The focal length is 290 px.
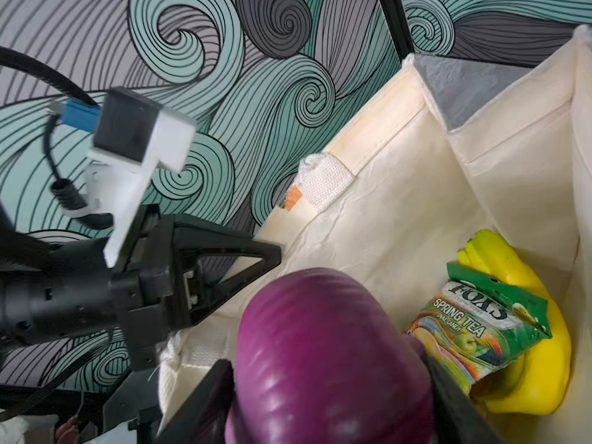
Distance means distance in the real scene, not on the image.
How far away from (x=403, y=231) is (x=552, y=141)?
0.136 metres

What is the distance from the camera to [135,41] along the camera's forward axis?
0.443 metres

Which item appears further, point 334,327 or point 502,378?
point 502,378

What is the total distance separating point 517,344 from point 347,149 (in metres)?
0.202

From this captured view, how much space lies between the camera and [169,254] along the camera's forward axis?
17.9cm

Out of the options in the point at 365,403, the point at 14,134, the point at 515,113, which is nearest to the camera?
the point at 365,403

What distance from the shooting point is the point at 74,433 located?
63.8cm

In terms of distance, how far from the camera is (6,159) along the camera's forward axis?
0.439 metres

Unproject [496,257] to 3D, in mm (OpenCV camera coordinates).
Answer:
(200, 33, 271)

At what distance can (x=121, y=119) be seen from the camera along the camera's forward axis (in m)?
0.161

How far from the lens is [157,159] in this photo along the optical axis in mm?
173

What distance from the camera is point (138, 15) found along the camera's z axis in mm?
430

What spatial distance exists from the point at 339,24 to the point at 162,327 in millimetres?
617

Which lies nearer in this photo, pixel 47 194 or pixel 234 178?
pixel 47 194

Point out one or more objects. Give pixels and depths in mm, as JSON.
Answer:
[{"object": "purple onion", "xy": [328, 356], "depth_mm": 70}]

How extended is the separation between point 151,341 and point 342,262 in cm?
15.3

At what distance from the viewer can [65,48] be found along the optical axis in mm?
413

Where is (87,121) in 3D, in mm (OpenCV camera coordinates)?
(-112, -52, 167)
